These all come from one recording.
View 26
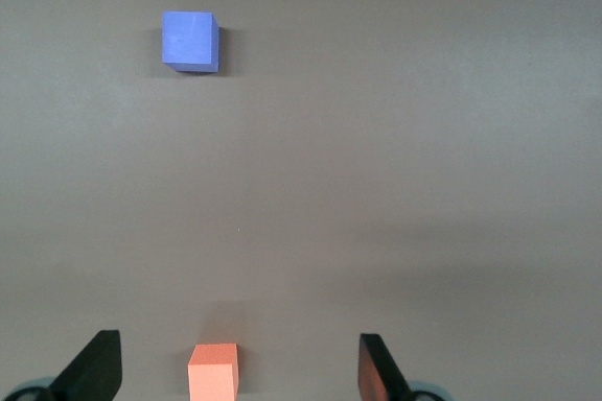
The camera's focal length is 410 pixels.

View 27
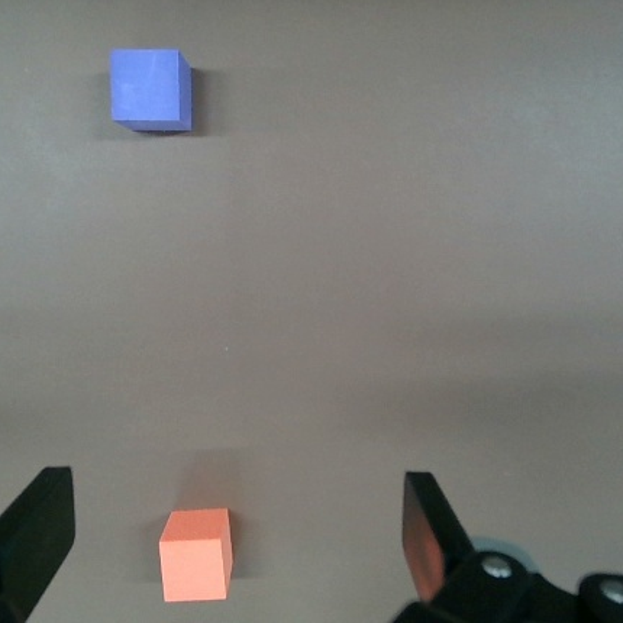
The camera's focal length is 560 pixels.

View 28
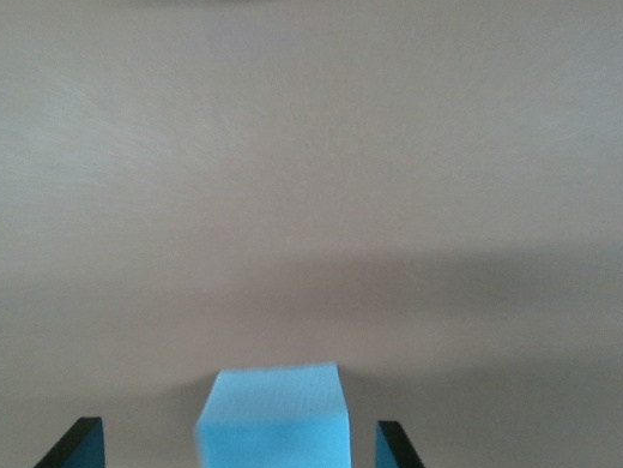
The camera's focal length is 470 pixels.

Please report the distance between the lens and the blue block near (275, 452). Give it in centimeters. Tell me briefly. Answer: Estimated at 17 cm.
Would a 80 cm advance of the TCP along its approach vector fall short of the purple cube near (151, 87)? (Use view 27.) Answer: no
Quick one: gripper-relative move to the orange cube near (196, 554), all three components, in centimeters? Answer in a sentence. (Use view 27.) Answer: The move is 7 cm left, 25 cm down and 34 cm forward.
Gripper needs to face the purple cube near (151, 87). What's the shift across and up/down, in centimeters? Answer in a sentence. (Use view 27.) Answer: Move 10 cm left and 18 cm up to align with the purple cube near (151, 87).
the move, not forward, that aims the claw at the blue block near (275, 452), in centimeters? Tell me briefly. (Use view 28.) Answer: Roughly 1 cm right and 1 cm down.
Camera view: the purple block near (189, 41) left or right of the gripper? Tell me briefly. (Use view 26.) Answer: Should be left.
